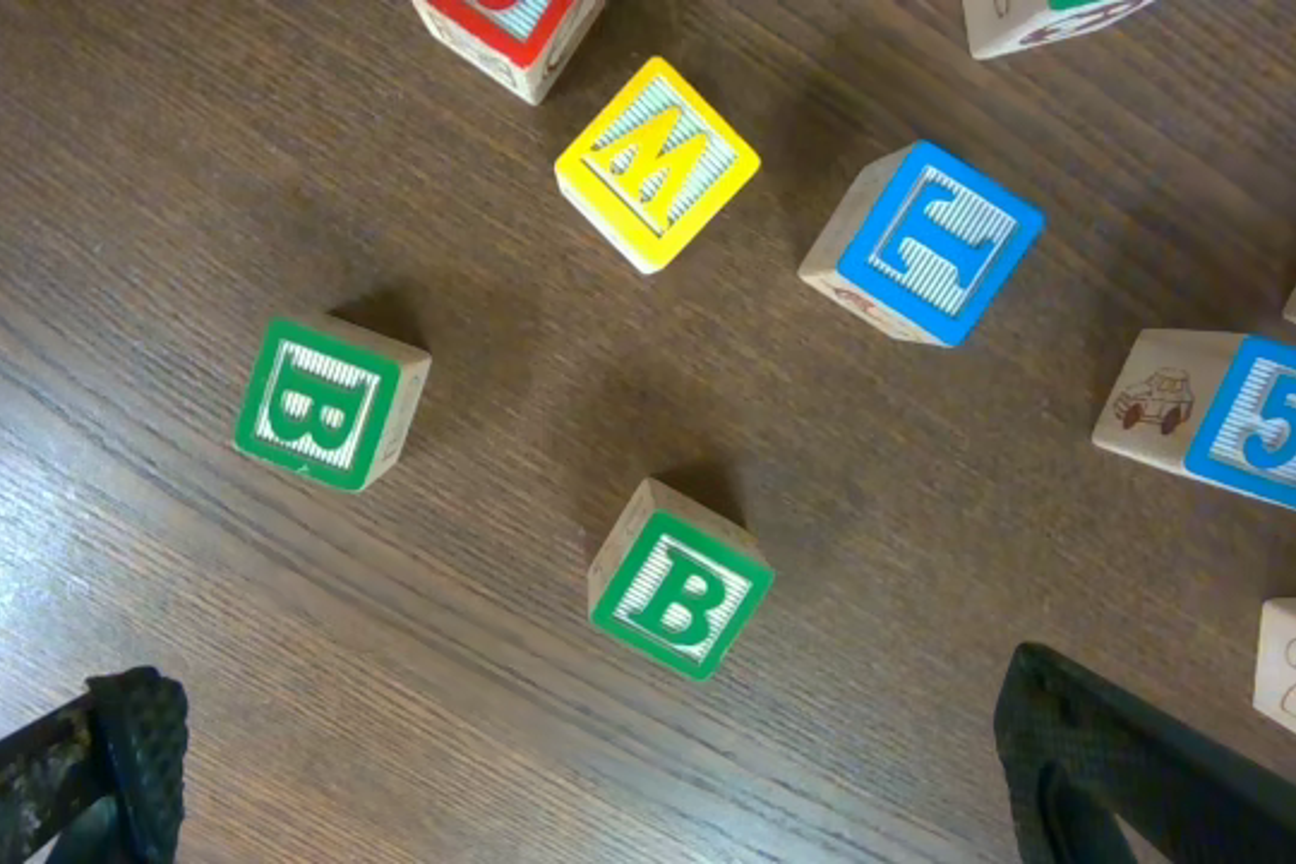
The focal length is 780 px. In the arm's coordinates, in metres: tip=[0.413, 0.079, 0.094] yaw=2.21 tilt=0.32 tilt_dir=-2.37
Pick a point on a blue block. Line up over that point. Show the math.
Blue block: pixel (1263, 447)
Spot straight below the gripper: (580, 511)
Error right in the picture: about 0.138 m
Error up in the picture: about 0.023 m
Picture right, in the arm's axes = (cos(yaw), sin(yaw)) = (cos(2.21), sin(2.21)) = (-0.597, 0.803)
Picture up, in the arm's axes = (-sin(yaw), cos(yaw)) = (-0.803, -0.597)
Move = error right * picture right + error up * picture up = 0.138 * (-0.597, 0.803) + 0.023 * (-0.803, -0.597) = (-0.101, 0.097) m
New position = tip + move = (0.413, 0.079) + (-0.101, 0.097) = (0.312, 0.176) m
Distance to move = sqrt((-0.101)^2 + 0.097^2) = 0.140 m
Lined up to begin with (within 0.02 m)? 0.140 >= 0.02, so no
